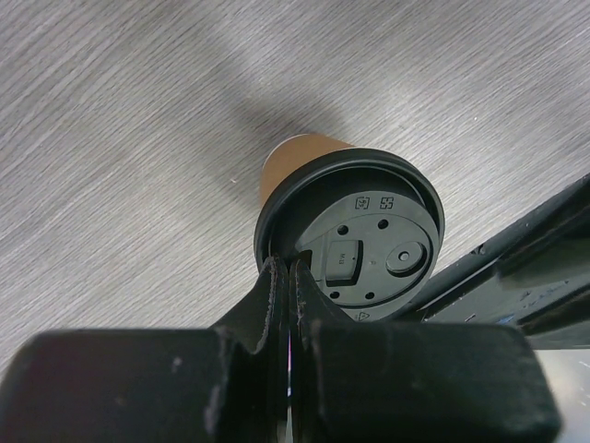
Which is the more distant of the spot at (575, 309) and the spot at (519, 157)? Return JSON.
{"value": "spot at (519, 157)"}

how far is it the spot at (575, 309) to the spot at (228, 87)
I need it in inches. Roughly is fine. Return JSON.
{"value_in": 8}

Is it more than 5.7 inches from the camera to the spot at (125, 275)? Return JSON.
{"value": true}

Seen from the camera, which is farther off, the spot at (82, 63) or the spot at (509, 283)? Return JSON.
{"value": "spot at (82, 63)"}

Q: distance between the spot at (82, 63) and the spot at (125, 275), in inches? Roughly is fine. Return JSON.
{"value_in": 5}

